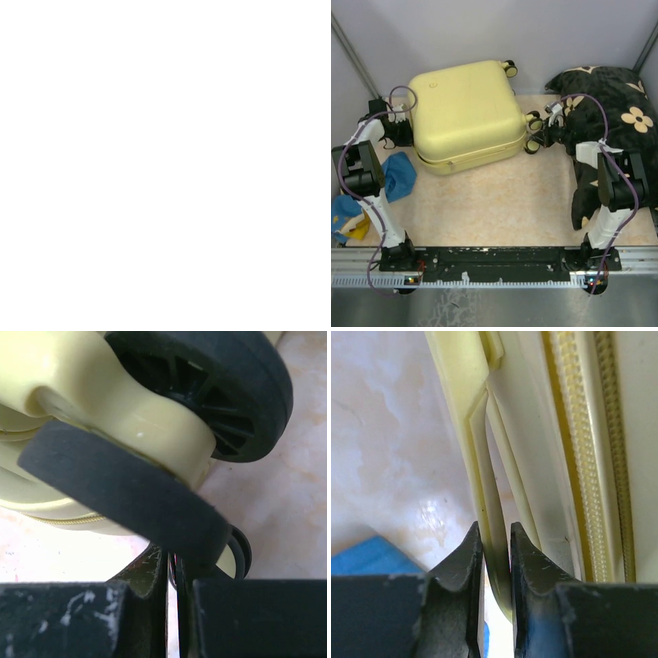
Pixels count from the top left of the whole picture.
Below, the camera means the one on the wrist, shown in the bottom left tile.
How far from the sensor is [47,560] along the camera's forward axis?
11.19 inches

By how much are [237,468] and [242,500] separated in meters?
0.032

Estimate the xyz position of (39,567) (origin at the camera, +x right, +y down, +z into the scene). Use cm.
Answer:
(-12.9, 7.6, 28.5)

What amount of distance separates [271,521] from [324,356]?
0.174 metres

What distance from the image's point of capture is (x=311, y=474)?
0.219 m

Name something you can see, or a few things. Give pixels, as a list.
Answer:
- black wheel [121,488]

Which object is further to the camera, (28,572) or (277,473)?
(28,572)

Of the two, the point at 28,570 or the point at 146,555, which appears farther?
the point at 28,570

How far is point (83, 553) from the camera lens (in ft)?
0.891

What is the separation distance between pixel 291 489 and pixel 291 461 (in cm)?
2.6

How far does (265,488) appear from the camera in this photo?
230mm

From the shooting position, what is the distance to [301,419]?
0.238 meters

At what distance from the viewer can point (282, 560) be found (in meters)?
0.206

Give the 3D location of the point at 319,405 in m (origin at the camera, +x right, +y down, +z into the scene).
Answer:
(0.144, -0.082, 0.236)

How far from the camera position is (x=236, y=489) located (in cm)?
23.8

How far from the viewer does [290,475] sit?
0.225 m

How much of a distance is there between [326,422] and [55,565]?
0.295 metres

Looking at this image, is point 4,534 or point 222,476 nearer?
point 222,476
